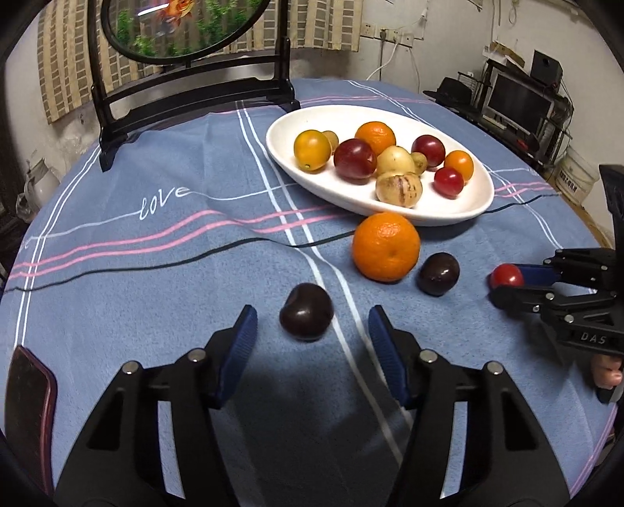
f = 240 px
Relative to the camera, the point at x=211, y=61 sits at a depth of 69.4 centimetres.
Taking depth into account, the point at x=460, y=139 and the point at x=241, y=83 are 40.1 centimetres apart.
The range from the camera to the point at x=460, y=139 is 33.5 centimetres.
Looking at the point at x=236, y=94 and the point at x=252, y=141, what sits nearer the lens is the point at x=252, y=141.
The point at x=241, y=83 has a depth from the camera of 34.2 centimetres.
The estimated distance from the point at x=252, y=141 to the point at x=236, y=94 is 16.4 centimetres.
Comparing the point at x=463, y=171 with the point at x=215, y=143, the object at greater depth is the point at x=215, y=143.
